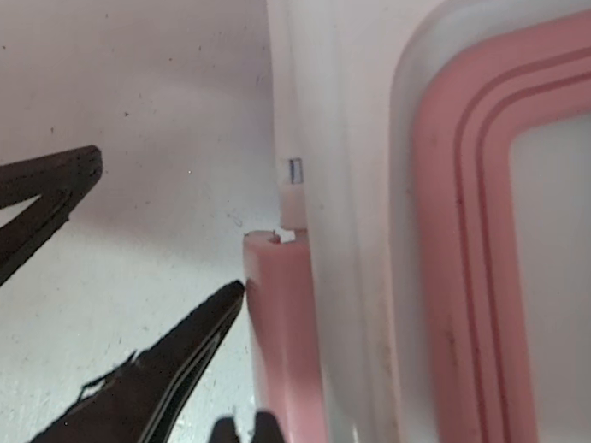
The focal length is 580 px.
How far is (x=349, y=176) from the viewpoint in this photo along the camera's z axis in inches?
4.52

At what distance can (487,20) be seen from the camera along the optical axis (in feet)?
0.387

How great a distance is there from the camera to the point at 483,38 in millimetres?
118

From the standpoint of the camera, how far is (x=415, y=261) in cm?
11.8

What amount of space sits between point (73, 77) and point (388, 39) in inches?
7.20

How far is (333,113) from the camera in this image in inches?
4.52

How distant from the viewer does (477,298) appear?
120mm

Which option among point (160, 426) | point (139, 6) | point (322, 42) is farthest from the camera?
point (139, 6)

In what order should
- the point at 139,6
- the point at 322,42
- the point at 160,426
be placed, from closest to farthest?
1. the point at 322,42
2. the point at 160,426
3. the point at 139,6

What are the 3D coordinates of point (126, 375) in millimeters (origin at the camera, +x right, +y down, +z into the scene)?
(-38, 31, 130)

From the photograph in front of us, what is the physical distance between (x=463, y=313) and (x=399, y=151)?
0.104ft

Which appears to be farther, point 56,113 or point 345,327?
point 56,113

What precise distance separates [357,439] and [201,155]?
0.151m

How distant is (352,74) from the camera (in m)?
0.113

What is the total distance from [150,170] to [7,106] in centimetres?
7.5

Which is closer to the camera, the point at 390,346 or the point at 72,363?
the point at 390,346

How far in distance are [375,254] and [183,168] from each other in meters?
0.149

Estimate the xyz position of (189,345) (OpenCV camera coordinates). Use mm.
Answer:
(-26, 27, 142)

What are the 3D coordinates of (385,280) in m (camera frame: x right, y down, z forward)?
(0.016, 0.010, 0.116)

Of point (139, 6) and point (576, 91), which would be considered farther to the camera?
point (139, 6)

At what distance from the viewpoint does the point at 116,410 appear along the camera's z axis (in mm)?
125

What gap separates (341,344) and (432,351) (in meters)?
0.017

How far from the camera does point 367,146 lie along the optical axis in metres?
0.114
